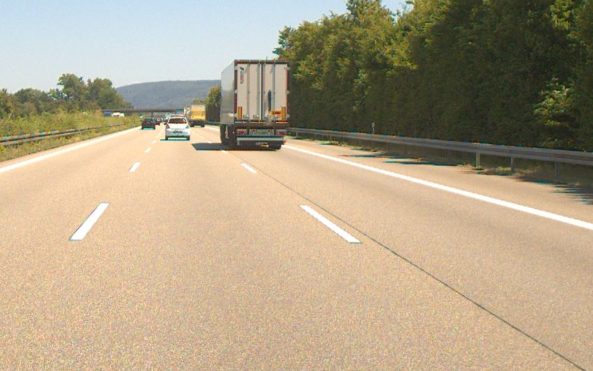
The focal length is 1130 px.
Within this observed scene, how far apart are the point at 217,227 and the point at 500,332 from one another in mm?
7832

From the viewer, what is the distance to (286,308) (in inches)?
363

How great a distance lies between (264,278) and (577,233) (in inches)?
248

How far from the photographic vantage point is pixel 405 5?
67.4m

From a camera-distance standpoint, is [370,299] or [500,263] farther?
[500,263]

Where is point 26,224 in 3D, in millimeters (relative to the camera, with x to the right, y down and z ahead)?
(-3747, 527, 15544)

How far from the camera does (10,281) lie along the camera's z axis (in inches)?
408

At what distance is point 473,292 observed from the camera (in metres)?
10.2

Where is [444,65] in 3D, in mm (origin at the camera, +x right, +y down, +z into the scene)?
(6580, -5122, 51123)

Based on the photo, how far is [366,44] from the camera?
67.8 metres

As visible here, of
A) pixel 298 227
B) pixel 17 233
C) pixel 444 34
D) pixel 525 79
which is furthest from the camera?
pixel 444 34

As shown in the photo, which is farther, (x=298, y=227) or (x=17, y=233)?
(x=298, y=227)

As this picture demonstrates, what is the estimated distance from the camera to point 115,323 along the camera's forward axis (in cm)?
839

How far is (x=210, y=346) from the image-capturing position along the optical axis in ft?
25.0

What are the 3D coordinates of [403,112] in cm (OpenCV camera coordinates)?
(570, -373, 6133)

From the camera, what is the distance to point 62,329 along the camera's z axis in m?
8.06

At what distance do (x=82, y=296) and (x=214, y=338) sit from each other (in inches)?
81.7

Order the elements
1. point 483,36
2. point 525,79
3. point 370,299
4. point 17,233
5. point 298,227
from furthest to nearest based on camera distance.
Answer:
1. point 483,36
2. point 525,79
3. point 298,227
4. point 17,233
5. point 370,299

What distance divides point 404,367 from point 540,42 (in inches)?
1297

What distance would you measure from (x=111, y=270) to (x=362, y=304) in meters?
2.84

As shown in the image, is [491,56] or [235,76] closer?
[491,56]

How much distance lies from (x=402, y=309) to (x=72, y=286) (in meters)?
3.01

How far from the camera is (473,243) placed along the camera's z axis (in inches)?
563
